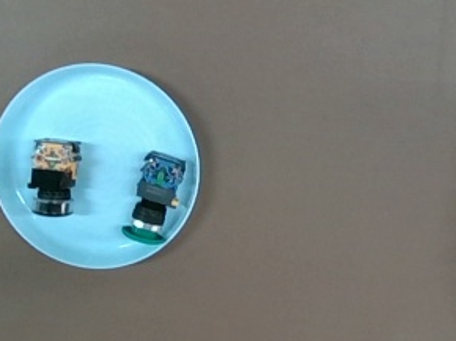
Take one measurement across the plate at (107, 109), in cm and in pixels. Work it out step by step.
True size ≈ 18.4 cm
Edge pixels: (95, 63), (95, 267)
Apparent size = 267 − 63 = 204 px
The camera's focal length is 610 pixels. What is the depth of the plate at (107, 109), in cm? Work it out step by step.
Depth = focal length × true size / apparent size = 610 × 18.4 / 204 = 55.0 cm
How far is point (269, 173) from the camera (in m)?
0.561
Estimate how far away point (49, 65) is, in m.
0.543
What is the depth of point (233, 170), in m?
0.560
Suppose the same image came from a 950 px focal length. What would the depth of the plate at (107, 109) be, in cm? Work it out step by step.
Depth = focal length × true size / apparent size = 950 × 18.4 / 204 = 85.7 cm
